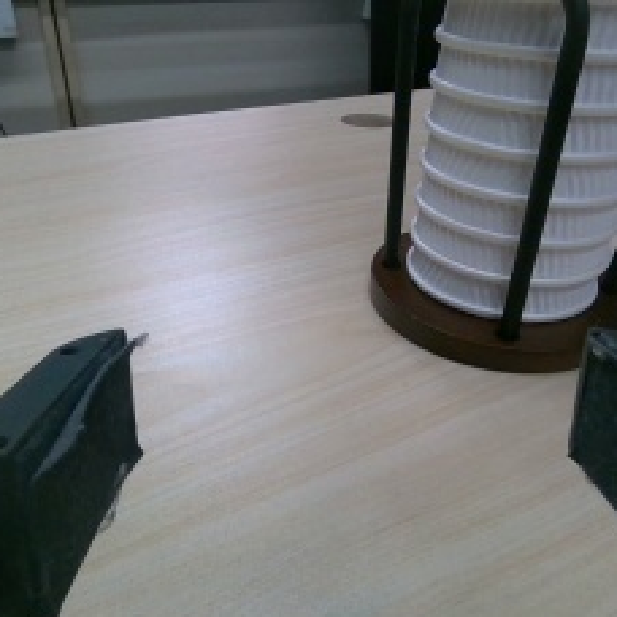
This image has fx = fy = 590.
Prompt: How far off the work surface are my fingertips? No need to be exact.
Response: 63 millimeters

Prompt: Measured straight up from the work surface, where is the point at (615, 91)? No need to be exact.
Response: 95 millimeters

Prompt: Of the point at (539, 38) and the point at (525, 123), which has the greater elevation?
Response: the point at (539, 38)

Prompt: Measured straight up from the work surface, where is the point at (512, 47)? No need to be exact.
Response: 105 millimeters

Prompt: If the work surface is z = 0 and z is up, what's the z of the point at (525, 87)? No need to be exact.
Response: 94 millimeters

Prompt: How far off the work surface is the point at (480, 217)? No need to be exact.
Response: 51 millimeters

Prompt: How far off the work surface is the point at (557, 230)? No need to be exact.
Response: 50 millimeters

